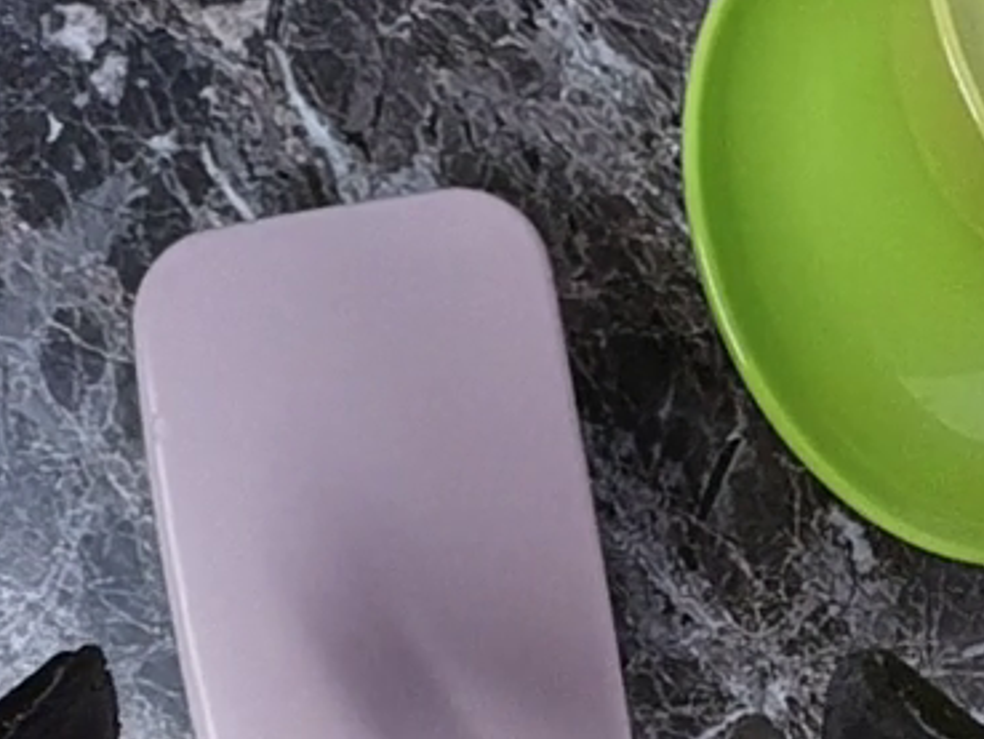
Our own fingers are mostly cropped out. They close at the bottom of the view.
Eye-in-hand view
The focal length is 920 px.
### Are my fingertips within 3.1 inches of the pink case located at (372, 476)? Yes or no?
Yes

